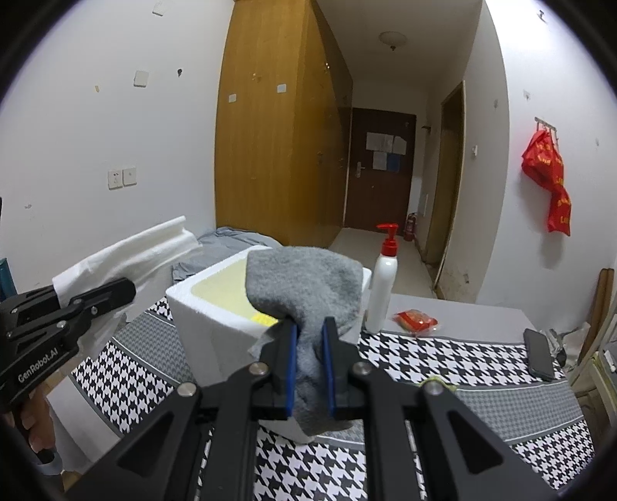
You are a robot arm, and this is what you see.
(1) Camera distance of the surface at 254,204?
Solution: 151 cm
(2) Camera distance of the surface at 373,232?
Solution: 381 cm
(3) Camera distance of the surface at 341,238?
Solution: 344 cm
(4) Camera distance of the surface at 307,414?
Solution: 9 cm
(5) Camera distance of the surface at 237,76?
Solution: 118 cm
